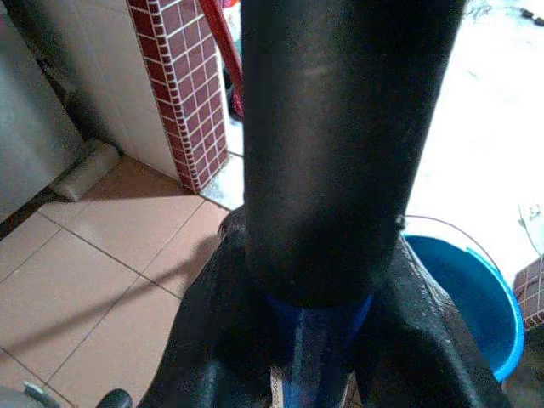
depth at the spot at pixel x=82, y=166	39 inches
deeper of the blue shaft @ x=320, y=339 and the spot at pixel x=128, y=333	The spot at pixel x=128, y=333
Euclidean distance the spot at pixel x=55, y=314 to the blue shaft @ x=320, y=339	37 inches
the spot at pixel x=160, y=231 compared to the spot at pixel x=246, y=282, nearer	The spot at pixel x=246, y=282
camera depth of the spot at pixel x=55, y=386	29 inches
depth of the spot at pixel x=55, y=314	32 inches
